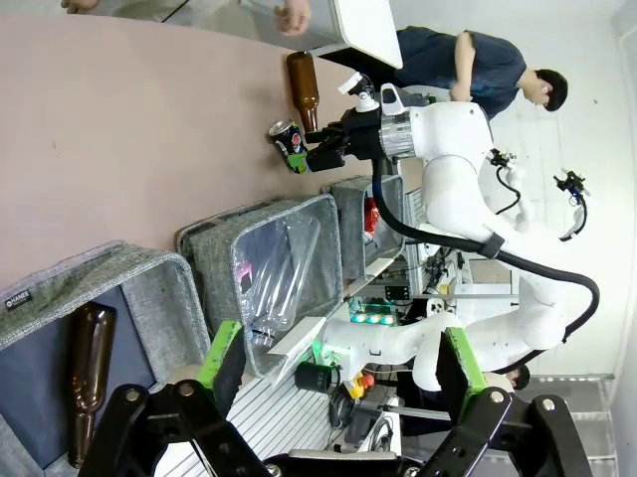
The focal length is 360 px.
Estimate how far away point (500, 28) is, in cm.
235.2
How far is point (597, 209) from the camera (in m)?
2.36
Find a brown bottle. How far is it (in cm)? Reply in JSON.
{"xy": [302, 74], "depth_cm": 67.9}
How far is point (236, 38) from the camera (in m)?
0.56
